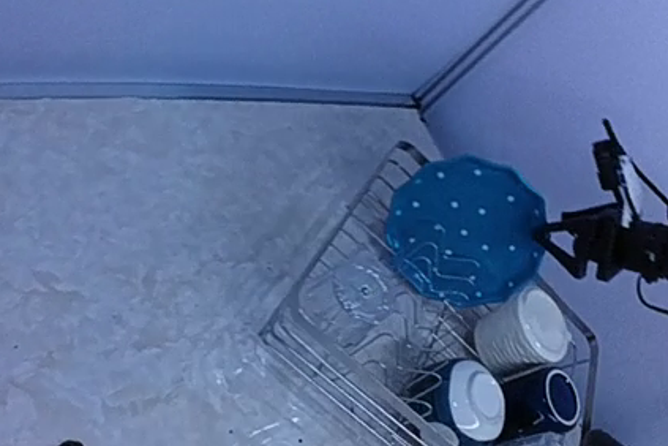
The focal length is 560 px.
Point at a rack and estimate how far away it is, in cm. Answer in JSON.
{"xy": [352, 331], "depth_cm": 60.6}
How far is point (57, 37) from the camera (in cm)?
51.4
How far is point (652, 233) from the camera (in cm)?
50.1
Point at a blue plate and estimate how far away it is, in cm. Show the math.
Pixel: (466, 219)
Opposite edges: (391, 209), (542, 254)
Apparent size = √((542 - 391)² + (254 - 209)²) = 158 px
True size ≈ 19.1 cm
Depth = focal length × true size / apparent size = 560 × 19.1 / 158 = 67.7 cm
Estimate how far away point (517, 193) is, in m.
0.611
